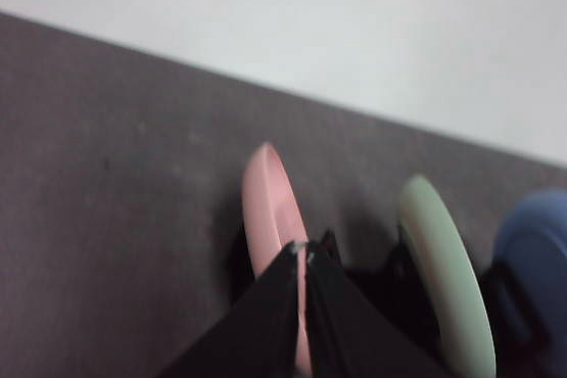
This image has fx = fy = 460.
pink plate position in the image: (271, 237)
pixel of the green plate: (445, 278)
